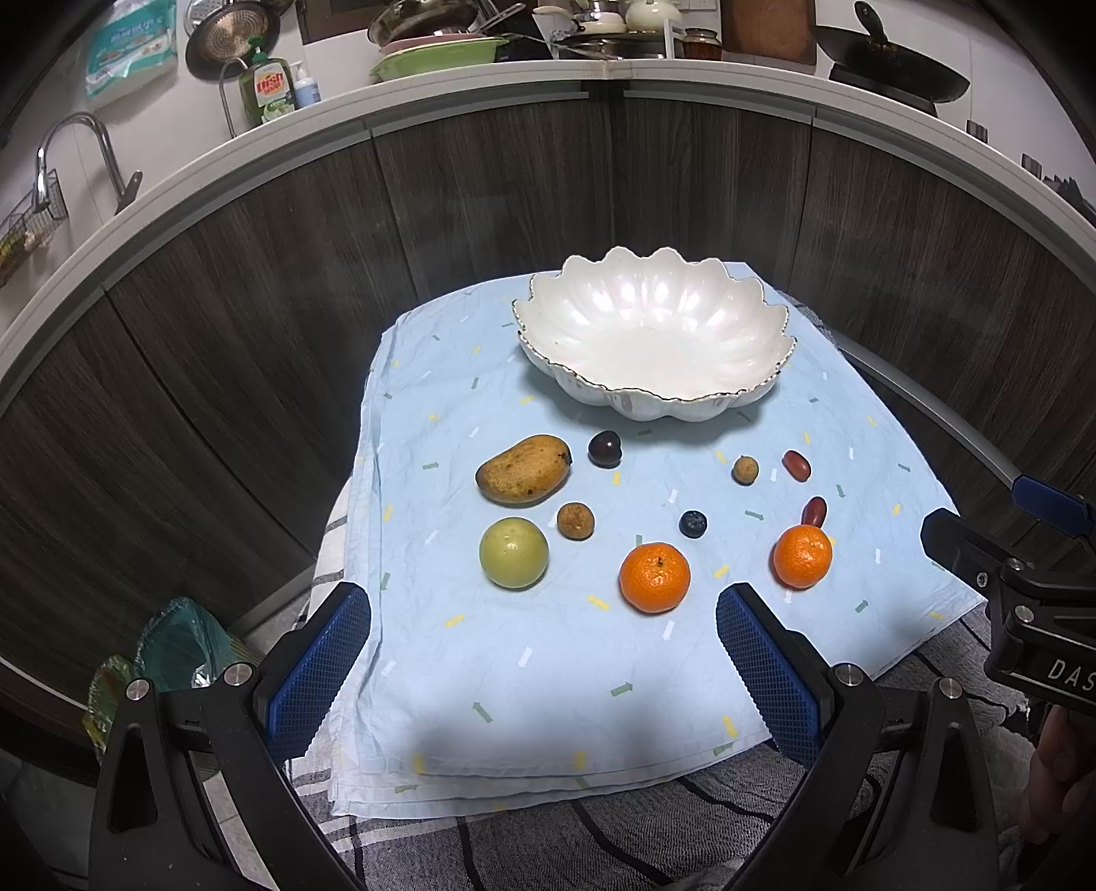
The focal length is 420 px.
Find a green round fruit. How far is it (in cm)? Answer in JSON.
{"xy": [512, 545], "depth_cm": 26.5}
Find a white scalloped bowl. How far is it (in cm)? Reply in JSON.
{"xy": [656, 335], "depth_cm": 45.0}
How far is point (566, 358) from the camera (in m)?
0.429
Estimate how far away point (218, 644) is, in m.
0.511
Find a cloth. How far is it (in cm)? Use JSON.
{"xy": [481, 697], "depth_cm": 23.7}
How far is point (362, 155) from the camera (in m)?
0.400
